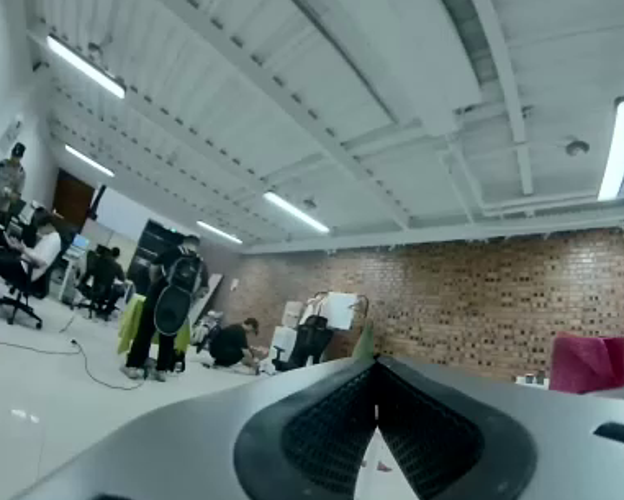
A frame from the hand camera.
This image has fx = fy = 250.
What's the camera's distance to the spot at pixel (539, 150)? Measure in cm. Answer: 162.0cm
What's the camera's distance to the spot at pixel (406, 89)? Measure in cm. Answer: 141.1cm
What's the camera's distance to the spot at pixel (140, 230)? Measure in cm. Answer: 626.0cm
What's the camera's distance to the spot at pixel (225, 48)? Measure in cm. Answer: 175.1cm
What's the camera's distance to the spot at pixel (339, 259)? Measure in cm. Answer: 449.2cm
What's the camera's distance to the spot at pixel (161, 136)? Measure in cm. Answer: 355.5cm
